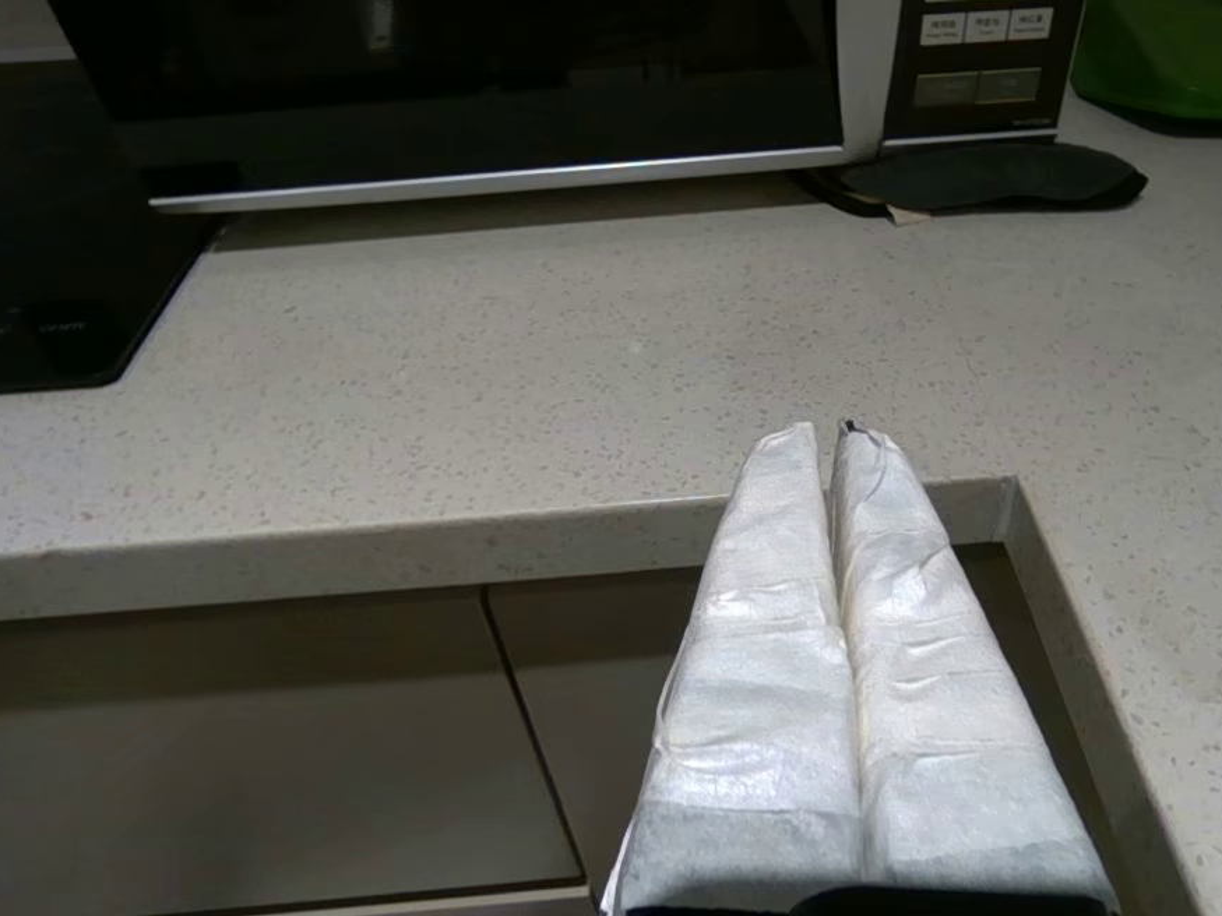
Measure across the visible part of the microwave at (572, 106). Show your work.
Physical size ≈ 46.4 cm
Edges: (104, 106), (1059, 106)
Size in the image = 1059 - 104 = 955 px
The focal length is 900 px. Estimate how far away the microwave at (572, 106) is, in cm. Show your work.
Depth = focal length · physical size / size in the image = 900 · 46.4 / 955 = 43.7 cm
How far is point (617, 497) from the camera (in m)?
0.33
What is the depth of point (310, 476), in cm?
33.9
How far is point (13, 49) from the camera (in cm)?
65.5
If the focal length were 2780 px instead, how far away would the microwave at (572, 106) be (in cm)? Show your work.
Depth = focal length · physical size / size in the image = 2780 · 46.4 / 955 = 135.1 cm
